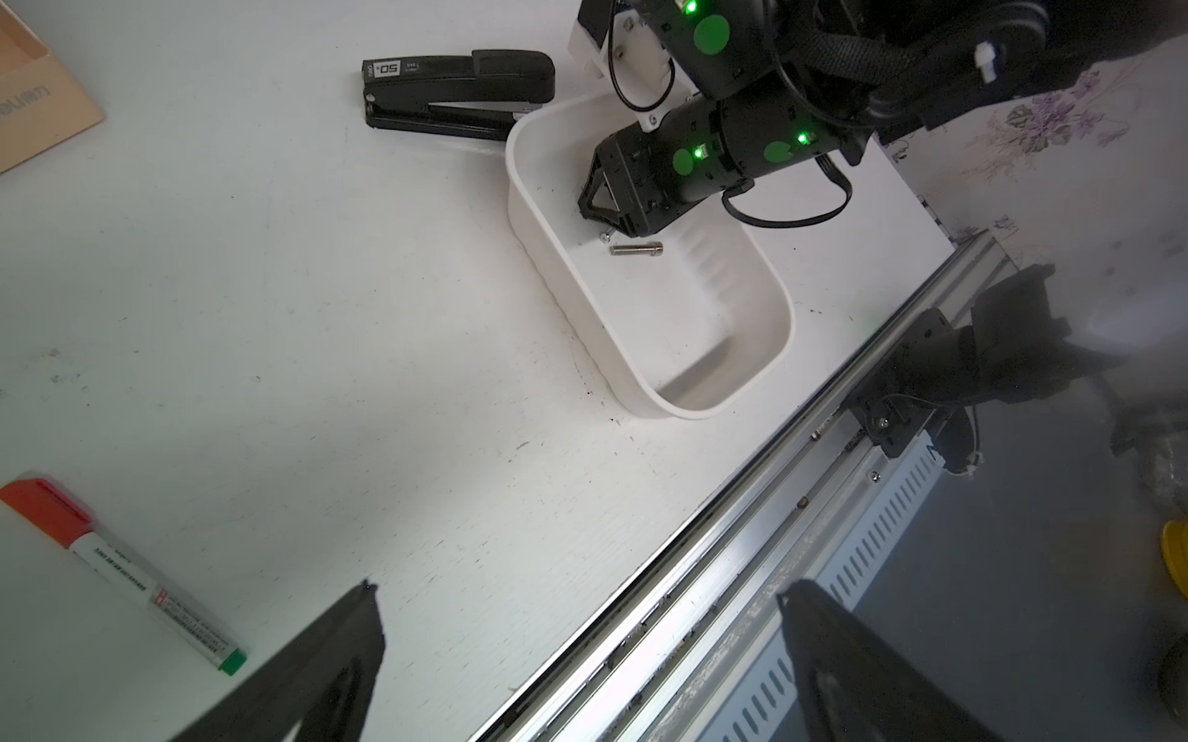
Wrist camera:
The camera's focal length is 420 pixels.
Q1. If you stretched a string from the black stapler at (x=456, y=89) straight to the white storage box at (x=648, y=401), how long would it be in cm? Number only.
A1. 26.9

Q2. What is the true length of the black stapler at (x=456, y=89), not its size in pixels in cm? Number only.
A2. 14.7

